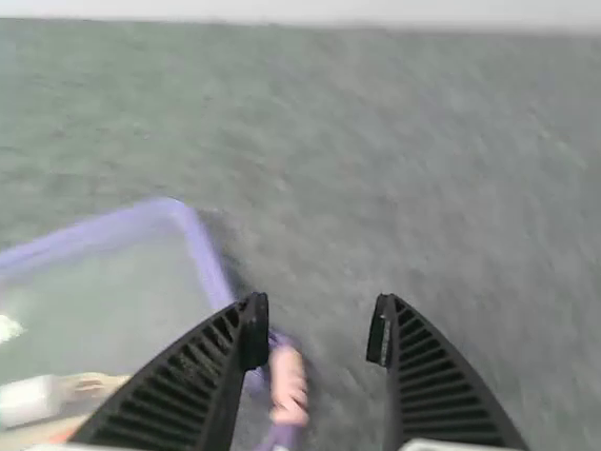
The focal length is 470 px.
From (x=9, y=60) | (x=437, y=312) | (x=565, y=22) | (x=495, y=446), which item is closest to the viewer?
(x=495, y=446)

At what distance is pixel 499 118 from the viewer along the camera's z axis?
386 millimetres

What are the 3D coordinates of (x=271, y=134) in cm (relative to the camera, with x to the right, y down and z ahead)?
(-2.3, -7.1, 37.1)

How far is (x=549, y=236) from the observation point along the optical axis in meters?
0.311

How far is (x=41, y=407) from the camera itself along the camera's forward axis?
24.2 centimetres

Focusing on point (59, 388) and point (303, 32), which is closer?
point (59, 388)

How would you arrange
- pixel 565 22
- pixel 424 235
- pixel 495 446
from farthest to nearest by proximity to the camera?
pixel 565 22, pixel 424 235, pixel 495 446

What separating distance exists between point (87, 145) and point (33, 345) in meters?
0.159

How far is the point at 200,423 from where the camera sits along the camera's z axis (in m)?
0.084

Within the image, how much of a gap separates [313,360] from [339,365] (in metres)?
0.014

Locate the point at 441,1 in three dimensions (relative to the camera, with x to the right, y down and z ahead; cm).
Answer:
(14.1, -22.4, 47.4)

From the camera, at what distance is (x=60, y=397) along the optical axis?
0.245m

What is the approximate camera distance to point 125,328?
26.9cm

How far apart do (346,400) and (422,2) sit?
0.401 m

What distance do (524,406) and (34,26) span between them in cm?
51.3

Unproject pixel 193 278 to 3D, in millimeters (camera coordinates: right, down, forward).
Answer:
(-65, 32, 289)

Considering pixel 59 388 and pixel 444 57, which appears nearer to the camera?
pixel 59 388

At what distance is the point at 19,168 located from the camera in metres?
0.345

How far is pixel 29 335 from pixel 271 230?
14.8 cm

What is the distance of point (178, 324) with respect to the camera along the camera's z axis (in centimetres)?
27.0

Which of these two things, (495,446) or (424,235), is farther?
(424,235)

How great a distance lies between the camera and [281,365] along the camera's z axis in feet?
0.781

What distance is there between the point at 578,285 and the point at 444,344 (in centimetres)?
23.0
